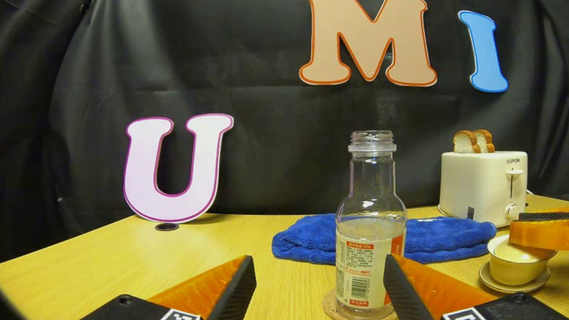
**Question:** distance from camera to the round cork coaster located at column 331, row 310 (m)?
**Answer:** The round cork coaster located at column 331, row 310 appears at a camera distance of 0.203 m.

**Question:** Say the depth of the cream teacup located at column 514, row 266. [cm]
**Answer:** The camera is separated from the cream teacup located at column 514, row 266 by 14.1 cm.

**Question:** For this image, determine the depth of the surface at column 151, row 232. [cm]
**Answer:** From where the picture was taken, the surface at column 151, row 232 is about 44.0 cm away.

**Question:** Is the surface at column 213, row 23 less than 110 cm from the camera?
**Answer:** Yes.

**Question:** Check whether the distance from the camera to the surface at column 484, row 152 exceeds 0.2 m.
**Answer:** Yes.

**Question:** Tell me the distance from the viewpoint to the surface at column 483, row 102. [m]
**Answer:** The camera sees the surface at column 483, row 102 at a depth of 0.482 m.

